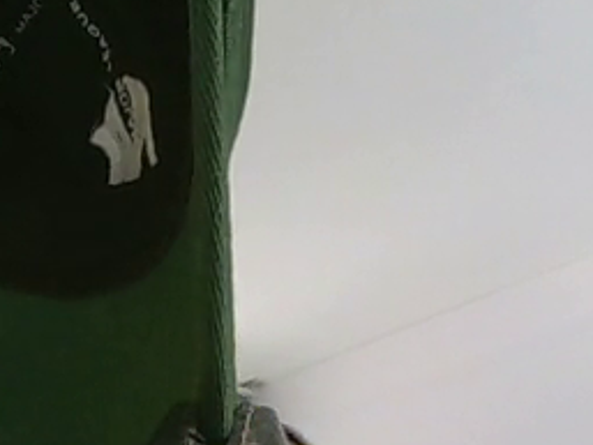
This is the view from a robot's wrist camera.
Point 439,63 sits 24 inches from the camera.
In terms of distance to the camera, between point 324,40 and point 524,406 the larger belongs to point 524,406.
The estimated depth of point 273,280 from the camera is 33 inches.
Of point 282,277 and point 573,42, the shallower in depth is point 573,42.
